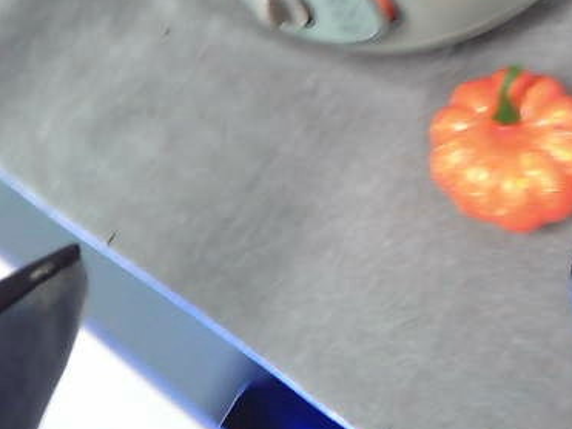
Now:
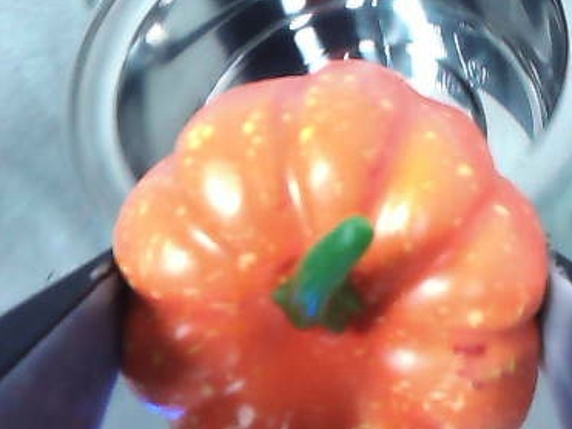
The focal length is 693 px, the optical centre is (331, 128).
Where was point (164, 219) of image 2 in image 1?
moved
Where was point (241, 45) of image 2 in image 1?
out of view
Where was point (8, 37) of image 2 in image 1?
out of view
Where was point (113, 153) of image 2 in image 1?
out of view
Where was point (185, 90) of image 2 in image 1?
out of view
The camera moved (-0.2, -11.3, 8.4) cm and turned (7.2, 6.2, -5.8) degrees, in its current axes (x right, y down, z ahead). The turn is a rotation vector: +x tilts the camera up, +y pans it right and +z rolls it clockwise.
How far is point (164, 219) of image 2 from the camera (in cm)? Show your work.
In image 1: it moved, so can't triangulate
Depth by eye ≈ 11.9 cm
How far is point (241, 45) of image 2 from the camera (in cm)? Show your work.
In image 1: out of view, so can't triangulate
Depth by eye ≈ 41.8 cm
